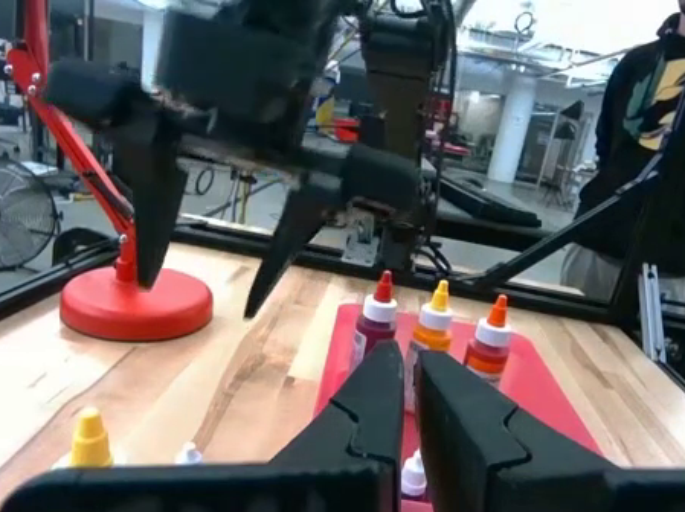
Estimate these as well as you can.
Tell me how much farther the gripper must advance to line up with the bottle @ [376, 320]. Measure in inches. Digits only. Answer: 11.8
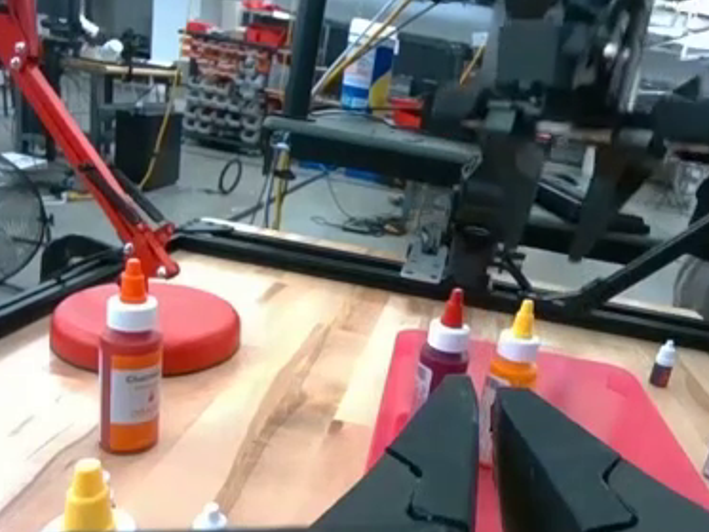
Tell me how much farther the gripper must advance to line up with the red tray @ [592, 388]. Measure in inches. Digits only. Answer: 14.7
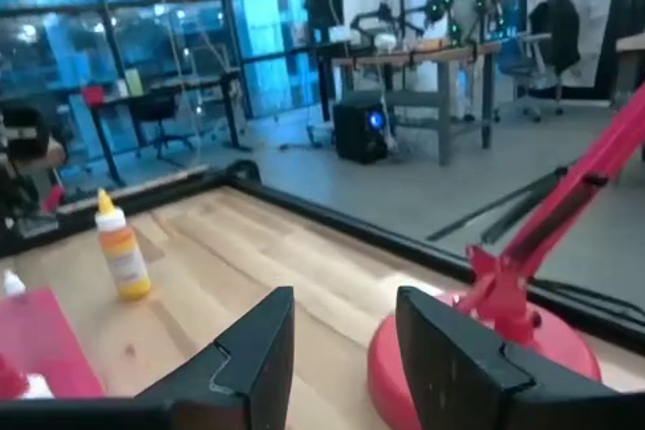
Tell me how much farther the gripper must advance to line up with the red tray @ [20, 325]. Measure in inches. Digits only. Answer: 8.5
